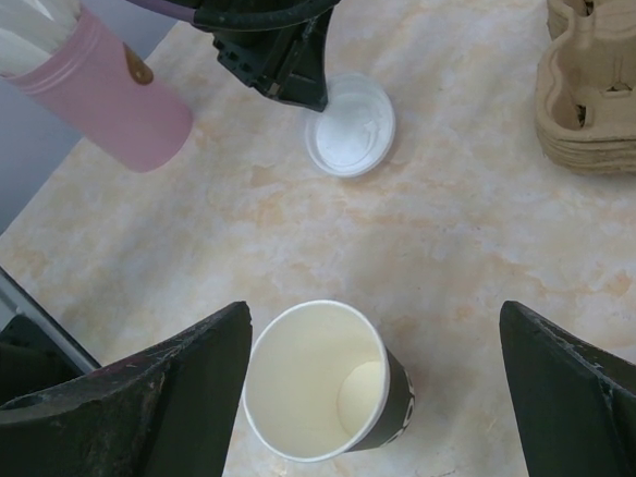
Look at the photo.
How much left-right adjustment before the fingers are lined up with the white lid @ (347, 131), in cm? Answer: left: 3.3 cm
Please estimate how far the white lid @ (347, 131) lies ahead of the gripper tips along its pointing axis. Answer in cm. Answer: approximately 28.5 cm
